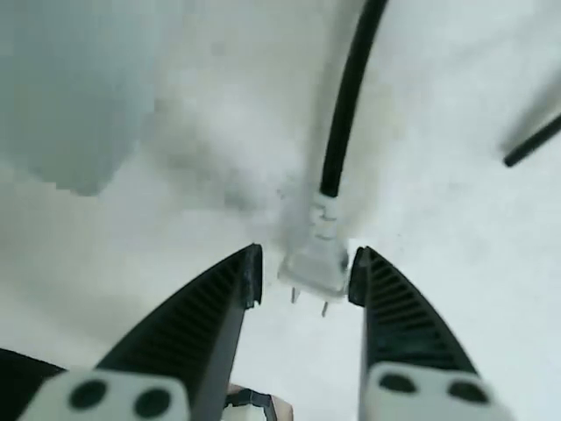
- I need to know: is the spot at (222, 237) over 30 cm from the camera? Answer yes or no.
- no
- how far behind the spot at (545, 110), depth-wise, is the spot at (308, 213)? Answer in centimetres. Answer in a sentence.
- The spot at (308, 213) sits 3.4 cm further back.
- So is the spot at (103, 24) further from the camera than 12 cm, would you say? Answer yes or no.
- no
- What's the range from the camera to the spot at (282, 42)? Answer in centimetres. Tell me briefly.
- Estimated at 9.1 cm.
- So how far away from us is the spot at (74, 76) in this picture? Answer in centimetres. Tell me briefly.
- Roughly 10.6 cm from the viewpoint.
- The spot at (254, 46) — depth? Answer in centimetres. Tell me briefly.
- Close to 9.2 cm.
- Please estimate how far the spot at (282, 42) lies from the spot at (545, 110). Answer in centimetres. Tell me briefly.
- approx 6.3 cm
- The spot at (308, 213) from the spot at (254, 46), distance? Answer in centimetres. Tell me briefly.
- Close to 5.4 cm.
